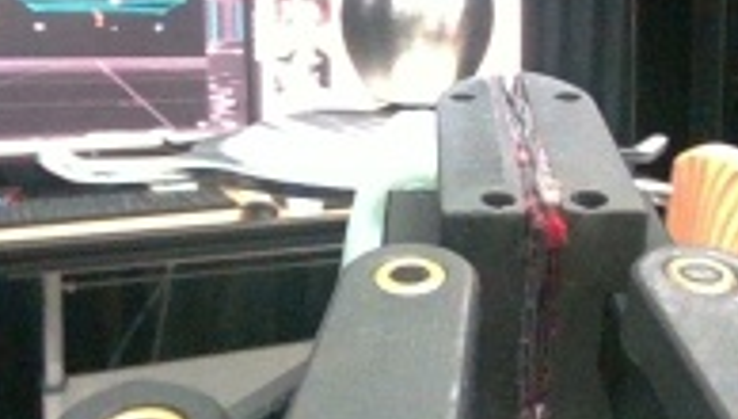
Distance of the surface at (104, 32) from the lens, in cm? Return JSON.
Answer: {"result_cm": 154.2}
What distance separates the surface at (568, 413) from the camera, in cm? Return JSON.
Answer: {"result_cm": 8.8}
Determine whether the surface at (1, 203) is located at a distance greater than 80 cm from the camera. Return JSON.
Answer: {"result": true}
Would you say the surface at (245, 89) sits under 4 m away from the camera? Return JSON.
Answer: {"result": true}
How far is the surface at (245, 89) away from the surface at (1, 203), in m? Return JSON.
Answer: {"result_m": 0.484}
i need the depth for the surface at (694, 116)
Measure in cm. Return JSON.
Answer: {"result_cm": 147.1}
